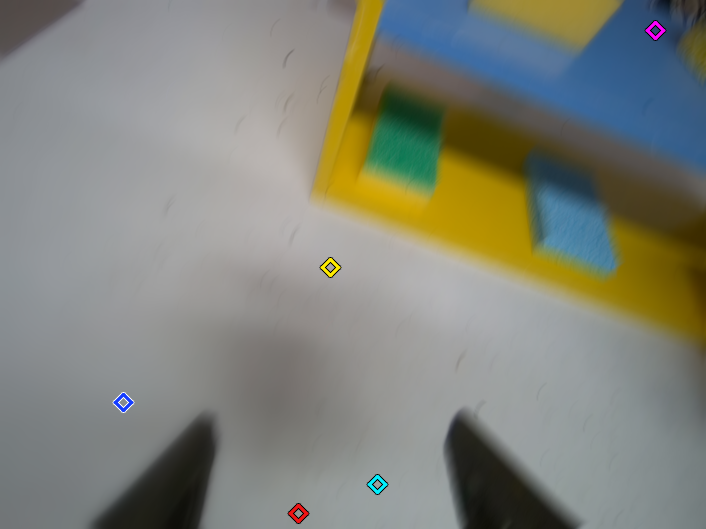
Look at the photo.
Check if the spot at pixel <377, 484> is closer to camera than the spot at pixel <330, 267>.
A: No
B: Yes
B
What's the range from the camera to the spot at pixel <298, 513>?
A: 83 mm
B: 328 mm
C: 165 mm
C
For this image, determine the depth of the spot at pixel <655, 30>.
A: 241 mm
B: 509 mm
A
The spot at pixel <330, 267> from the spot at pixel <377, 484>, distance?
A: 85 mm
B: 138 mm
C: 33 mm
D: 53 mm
B
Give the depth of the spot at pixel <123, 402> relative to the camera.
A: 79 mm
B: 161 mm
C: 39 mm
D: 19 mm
B
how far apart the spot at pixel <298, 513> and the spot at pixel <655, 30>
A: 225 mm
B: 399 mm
B
